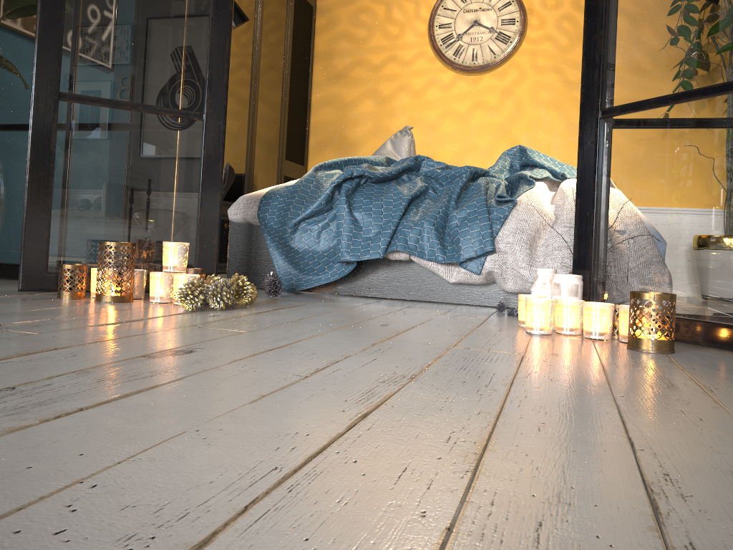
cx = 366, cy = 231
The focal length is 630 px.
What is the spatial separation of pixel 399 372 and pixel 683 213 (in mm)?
1005

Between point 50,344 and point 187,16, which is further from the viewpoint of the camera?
point 187,16

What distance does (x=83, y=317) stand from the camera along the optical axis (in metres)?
1.58

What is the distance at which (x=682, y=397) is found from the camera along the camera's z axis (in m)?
1.02

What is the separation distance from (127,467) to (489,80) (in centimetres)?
451

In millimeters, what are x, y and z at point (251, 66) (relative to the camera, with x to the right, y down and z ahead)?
(-753, -1084, 4150)

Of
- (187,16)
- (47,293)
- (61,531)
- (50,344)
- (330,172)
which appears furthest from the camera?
(330,172)

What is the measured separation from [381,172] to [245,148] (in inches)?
66.1

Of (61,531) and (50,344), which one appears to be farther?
(50,344)

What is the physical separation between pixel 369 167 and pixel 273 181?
1935 millimetres

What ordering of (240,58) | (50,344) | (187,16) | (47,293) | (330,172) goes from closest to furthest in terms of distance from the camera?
(50,344) < (47,293) < (187,16) < (330,172) < (240,58)

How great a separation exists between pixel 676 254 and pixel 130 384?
1404mm

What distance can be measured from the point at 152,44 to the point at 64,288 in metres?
0.89

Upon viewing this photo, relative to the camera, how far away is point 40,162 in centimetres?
206

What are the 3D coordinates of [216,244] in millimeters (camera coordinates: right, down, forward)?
(-554, 47, 2339)

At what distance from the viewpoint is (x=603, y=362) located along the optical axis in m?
1.33

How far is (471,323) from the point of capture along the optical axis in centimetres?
193

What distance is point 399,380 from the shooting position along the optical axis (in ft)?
3.38

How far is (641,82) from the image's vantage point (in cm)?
181

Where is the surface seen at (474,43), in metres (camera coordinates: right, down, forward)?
(0.81, -1.41, 4.73)

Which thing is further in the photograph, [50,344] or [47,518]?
[50,344]

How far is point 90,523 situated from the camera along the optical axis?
0.47 metres

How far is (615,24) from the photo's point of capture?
75.2 inches
